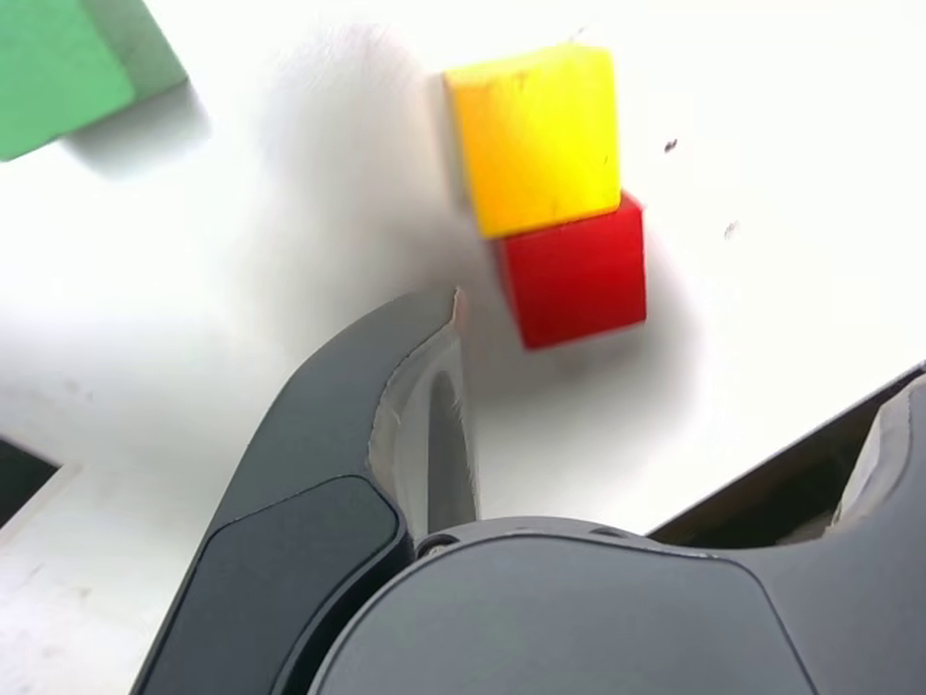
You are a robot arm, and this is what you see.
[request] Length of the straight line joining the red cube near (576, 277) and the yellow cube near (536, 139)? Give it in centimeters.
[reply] Best guess: 4.1 centimeters.
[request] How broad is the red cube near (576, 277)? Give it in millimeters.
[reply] Around 40 millimeters across.
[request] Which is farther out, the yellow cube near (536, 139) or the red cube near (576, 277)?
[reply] Looks like the red cube.
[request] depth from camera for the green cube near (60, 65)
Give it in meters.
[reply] About 0.124 meters from the camera.
